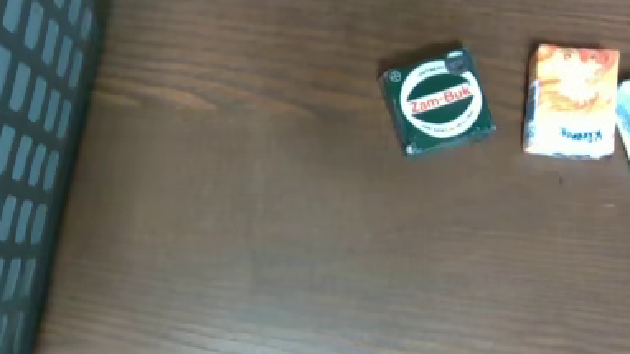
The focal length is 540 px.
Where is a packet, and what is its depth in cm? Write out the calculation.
Location: (569, 125)
Opposite edges: (567, 157), (577, 48)
Size in pixels = sqrt((577 - 567)^2 + (157 - 48)^2) = 109 px
Physical size ≈ 7.7 cm
Depth = focal length * physical size / size in pixels = 540 * 7.7 / 109 = 38.1 cm
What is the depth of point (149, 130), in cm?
40.9
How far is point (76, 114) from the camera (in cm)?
38.2
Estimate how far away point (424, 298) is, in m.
0.38
